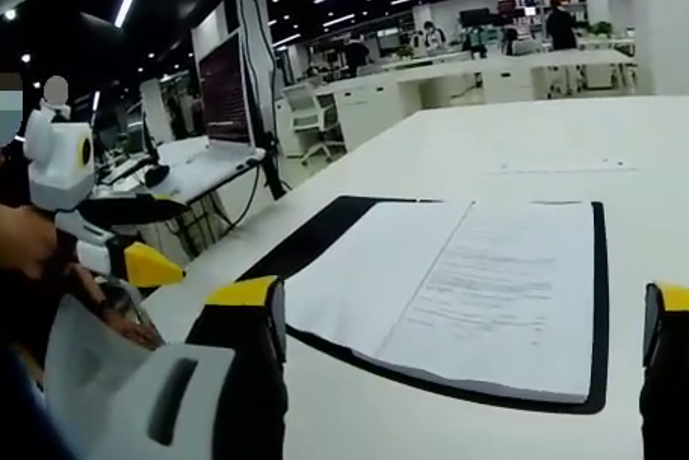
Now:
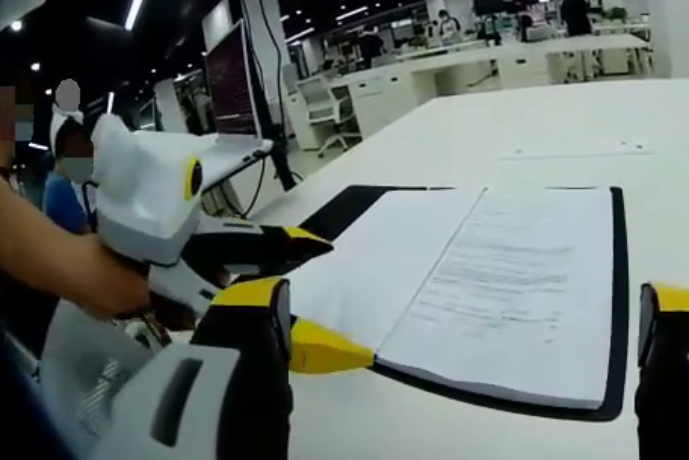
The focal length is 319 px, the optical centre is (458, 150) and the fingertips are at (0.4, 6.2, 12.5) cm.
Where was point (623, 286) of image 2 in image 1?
[603, 294]
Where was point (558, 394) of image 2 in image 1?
[545, 389]
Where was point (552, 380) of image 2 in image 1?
[539, 377]
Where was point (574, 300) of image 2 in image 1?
[559, 306]
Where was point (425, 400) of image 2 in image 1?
[420, 397]
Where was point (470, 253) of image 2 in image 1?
[460, 263]
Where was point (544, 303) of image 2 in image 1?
[531, 309]
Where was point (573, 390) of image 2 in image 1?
[559, 386]
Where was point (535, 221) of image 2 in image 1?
[521, 233]
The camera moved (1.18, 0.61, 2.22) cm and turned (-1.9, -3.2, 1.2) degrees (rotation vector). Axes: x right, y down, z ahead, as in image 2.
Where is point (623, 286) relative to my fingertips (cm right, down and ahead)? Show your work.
Same point in image 1: (603, 294)
Lens distortion: too large to triangulate
Estimated depth ~ 24.7 cm
Right of the camera ~ 15.2 cm
Down from the camera ~ 12.6 cm
From the fingertips = (right, down, depth) - fingertips = (15.2, 12.6, 24.7) - (0.4, 6.2, 12.5) = (14.8, 6.4, 12.2) cm
Is that point where the fingertips would close? no
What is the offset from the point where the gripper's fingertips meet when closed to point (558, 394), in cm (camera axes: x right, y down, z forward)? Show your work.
Same point in image 1: (545, 389)
Lens distortion: significant, but it mostly cancels in the depth
Corrected for the turn = (545, 389) rotated by (1.9, 3.2, -1.2) degrees = (567, 375)
Shift in y = 375 - 394 = -19 px
Pixels from centre = 375 - 150 = 225 px
Depth = (focal length * move down - pixels from centre * move ahead) / shift = (319 * 0.61 - 225 * 2.22) / (-19) = (194.59 - 499.5) / (-19) = -304.91 / (-19) = 16.0 cm
Right of the camera ~ 6.7 cm
Down from the camera ~ 16.3 cm
From the fingertips = (right, down, depth) - fingertips = (6.7, 16.3, 16.0) - (0.4, 6.2, 12.5) = (6.3, 10.1, 3.5) cm
Is that point where the fingertips would close? no
